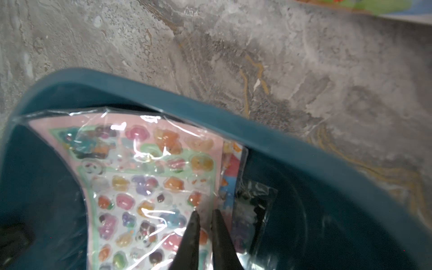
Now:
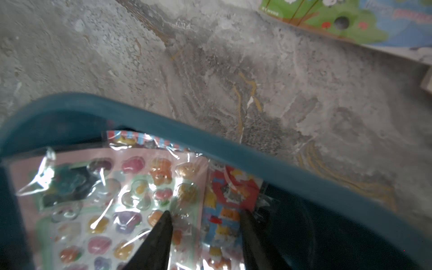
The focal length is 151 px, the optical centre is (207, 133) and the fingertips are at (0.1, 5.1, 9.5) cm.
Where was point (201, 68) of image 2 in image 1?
[208, 53]
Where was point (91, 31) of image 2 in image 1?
[108, 26]
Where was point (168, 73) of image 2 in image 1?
[176, 60]
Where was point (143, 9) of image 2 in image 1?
[154, 1]
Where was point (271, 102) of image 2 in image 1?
[279, 84]
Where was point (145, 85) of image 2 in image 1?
[155, 73]
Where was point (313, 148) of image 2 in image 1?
[325, 130]
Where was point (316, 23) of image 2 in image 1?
out of view
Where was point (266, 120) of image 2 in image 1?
[274, 103]
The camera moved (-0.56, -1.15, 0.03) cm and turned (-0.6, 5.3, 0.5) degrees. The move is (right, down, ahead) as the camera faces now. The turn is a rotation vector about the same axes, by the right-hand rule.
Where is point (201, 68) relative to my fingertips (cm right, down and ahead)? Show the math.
Same point in image 1: (208, 53)
Lens distortion: small
Without the rotation = (208, 53) rotated by (0.6, -5.3, -0.5) degrees = (193, 51)
Shift in y = 51 - 68 = -17 px
Pixels from centre = 51 - 133 = -82 px
Depth = (focal length * move down - pixels from centre * move ahead) / shift = (151 * (-1.15) - (-82) * 0.03) / (-17) = (-173.65 - (-2.46)) / (-17) = -171.19 / (-17) = 10.1 cm
Right of the camera ~ -0.4 cm
Down from the camera ~ -4.0 cm
From the fingertips = (right, down, depth) - fingertips = (-0.4, -4.0, 10.1) - (0.1, 5.1, 9.5) = (-0.5, -9.1, 0.6) cm
Is that point where the fingertips would close? no
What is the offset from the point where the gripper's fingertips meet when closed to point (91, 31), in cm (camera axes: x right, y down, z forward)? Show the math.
Same point in image 1: (108, 26)
Lens distortion: small
Without the rotation = (108, 26) rotated by (0.6, -5.3, -0.5) degrees = (85, 17)
Shift in y = 17 - 31 = -14 px
Pixels from centre = 17 - 133 = -116 px
Depth = (focal length * move down - pixels from centre * move ahead) / shift = (151 * (-1.15) - (-116) * 0.03) / (-14) = (-173.65 - (-3.48)) / (-14) = -170.17 / (-14) = 12.2 cm
Right of the camera ~ -9.4 cm
Down from the camera ~ -7.7 cm
From the fingertips = (right, down, depth) - fingertips = (-9.4, -7.7, 12.2) - (0.1, 5.1, 9.5) = (-9.5, -12.8, 2.7) cm
Is that point where the fingertips would close? no
